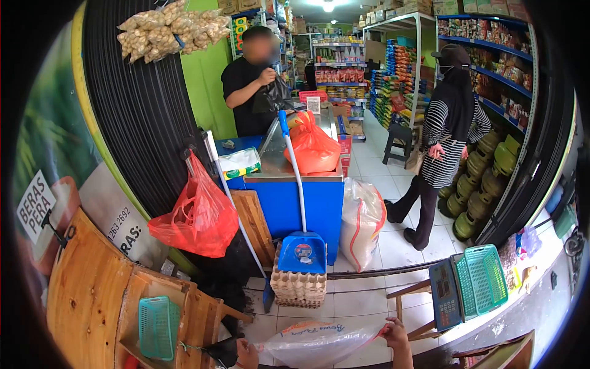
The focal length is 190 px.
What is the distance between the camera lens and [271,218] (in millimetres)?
1060

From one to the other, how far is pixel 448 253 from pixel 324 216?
1.233 m

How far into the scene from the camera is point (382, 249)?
4.668 ft

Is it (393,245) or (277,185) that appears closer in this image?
(277,185)

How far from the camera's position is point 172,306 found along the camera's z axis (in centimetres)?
57.1

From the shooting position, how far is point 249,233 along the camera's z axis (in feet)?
3.640

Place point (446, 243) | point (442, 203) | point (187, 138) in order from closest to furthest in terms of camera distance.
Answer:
point (187, 138), point (446, 243), point (442, 203)

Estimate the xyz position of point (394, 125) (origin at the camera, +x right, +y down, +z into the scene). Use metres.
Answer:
(1.346, -0.967, 2.418)

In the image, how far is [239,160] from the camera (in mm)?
863

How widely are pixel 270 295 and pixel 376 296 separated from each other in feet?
2.452

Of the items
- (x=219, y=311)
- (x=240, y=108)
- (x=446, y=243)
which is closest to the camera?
(x=219, y=311)

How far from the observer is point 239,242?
101.0 cm

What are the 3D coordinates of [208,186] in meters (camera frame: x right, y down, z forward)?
(-0.355, -0.020, 0.660)

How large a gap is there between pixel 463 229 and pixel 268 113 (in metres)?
1.870

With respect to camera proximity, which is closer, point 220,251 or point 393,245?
point 220,251

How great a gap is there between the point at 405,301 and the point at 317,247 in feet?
2.790

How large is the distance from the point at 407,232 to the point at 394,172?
929 millimetres

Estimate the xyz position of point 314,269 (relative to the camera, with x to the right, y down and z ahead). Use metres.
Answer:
(0.066, 0.417, 0.955)

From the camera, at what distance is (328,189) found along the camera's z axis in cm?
85.5

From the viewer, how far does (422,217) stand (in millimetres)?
1176

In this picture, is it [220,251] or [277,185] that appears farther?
[277,185]

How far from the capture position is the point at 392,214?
157.0 centimetres

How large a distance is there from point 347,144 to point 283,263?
109.9 centimetres
